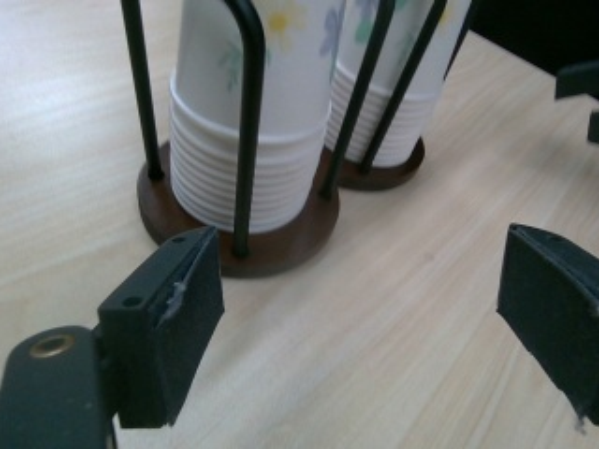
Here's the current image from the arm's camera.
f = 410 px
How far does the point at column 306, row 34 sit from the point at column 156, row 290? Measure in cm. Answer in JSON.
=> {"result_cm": 10.6}
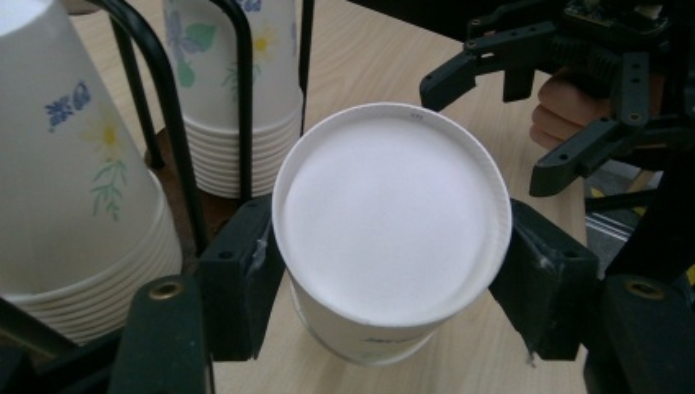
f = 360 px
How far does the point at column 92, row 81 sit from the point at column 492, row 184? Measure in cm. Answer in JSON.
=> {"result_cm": 11.3}
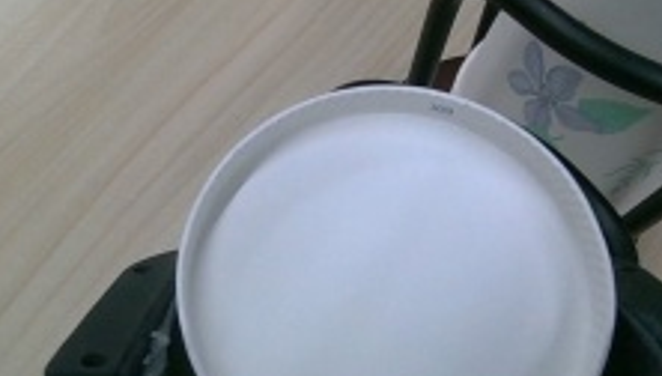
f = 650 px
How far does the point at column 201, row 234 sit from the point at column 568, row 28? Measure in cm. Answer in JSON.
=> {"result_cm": 8.1}
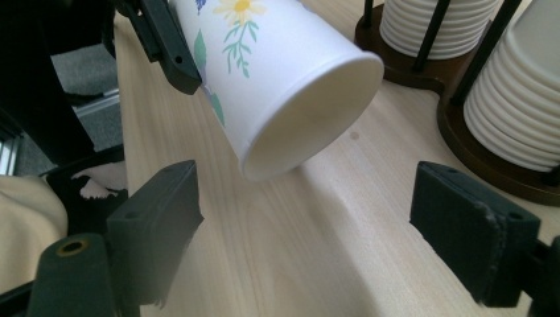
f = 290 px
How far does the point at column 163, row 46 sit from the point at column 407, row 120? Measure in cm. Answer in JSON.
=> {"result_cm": 15.4}
